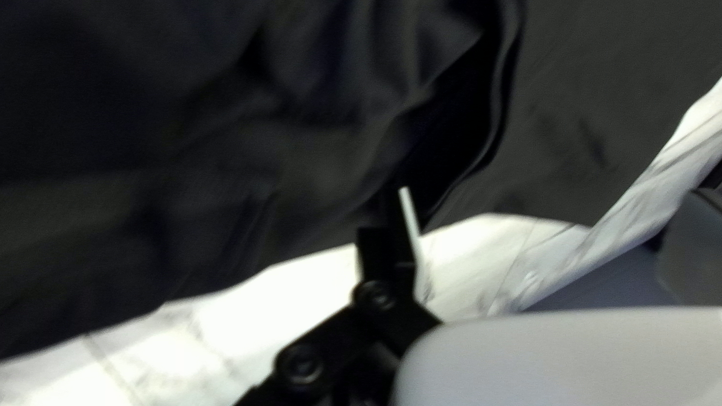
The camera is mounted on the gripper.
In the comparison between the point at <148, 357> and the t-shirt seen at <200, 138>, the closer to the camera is the t-shirt seen at <200, 138>.
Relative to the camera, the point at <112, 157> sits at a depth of 4.4 inches.
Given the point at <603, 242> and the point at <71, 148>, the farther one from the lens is the point at <603, 242>.
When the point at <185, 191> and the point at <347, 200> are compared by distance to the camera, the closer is the point at <185, 191>.
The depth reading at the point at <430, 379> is 2.8 inches.
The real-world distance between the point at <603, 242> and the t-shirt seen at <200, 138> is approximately 21.2 inches.
